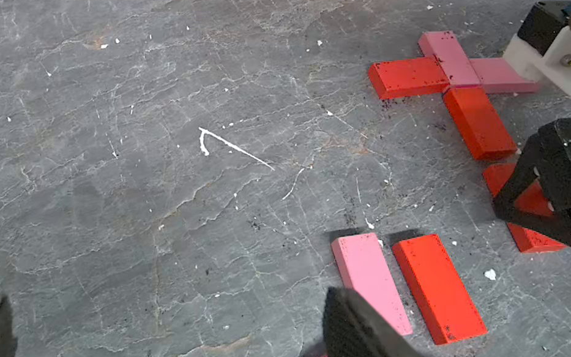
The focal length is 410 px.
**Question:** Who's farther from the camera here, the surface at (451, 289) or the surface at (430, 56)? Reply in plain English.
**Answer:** My answer is the surface at (430, 56).

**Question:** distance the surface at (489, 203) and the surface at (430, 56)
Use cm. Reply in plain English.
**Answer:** About 13.0 centimeters, straight-line.

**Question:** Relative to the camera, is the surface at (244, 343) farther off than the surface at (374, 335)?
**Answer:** Yes.

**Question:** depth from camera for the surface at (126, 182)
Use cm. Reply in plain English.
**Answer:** 31.0 centimeters, roughly.

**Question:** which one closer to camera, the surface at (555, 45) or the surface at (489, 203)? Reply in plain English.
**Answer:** Looks like the surface at (555, 45).

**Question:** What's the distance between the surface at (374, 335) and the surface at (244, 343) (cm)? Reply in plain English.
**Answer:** Roughly 22.1 centimeters.

